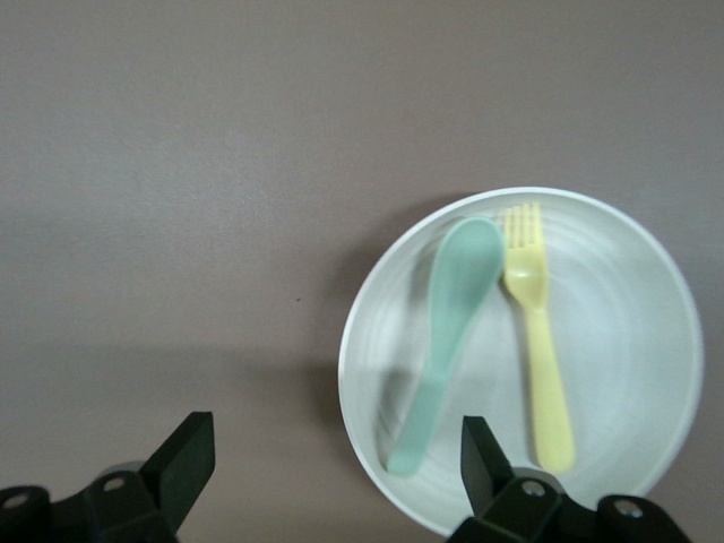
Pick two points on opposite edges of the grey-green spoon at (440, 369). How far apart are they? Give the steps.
True span: about 14.5 cm
Edges: (415, 471), (479, 216)
Span in pixels = sqrt((479 - 415)^2 + (471 - 216)^2) = 263 px
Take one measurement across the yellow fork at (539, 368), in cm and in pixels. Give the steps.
True span: about 16.0 cm
Edges: (516, 206), (554, 473)
Span in pixels = sqrt((554 - 516)^2 + (473 - 206)^2) = 270 px
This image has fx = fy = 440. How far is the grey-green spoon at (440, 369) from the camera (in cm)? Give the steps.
Distance = focal length * true span / span in pixels = 440 * 14.5 / 263 = 24.3 cm
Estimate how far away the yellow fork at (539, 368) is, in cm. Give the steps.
Distance = focal length * true span / span in pixels = 440 * 16.0 / 270 = 26.1 cm
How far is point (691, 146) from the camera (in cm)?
25.8
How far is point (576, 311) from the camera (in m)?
0.259
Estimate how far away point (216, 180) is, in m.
0.242
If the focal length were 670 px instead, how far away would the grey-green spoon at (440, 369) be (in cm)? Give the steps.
Distance = focal length * true span / span in pixels = 670 * 14.5 / 263 = 36.9 cm
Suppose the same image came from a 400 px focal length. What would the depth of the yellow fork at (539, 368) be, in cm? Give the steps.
Distance = focal length * true span / span in pixels = 400 * 16.0 / 270 = 23.7 cm
